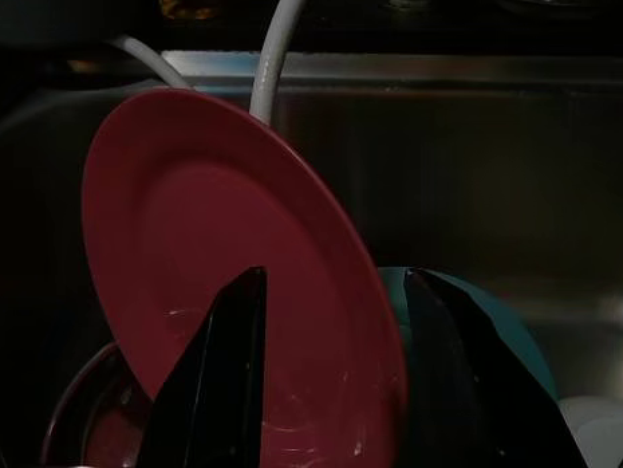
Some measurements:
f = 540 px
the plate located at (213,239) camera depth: 25.2 cm
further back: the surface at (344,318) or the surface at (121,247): the surface at (121,247)
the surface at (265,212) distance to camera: 21.8 cm
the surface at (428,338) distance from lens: 9.8 cm
